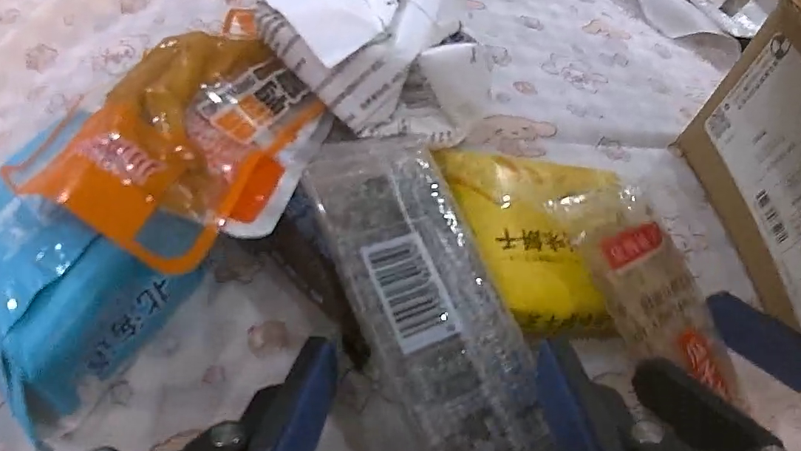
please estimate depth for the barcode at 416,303 I'd say 12.0 cm.
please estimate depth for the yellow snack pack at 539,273 I'd say 14.3 cm.
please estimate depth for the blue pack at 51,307 I'd say 7.5 cm.
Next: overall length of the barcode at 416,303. Probably 3.1 cm.
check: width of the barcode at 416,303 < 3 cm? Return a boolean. True
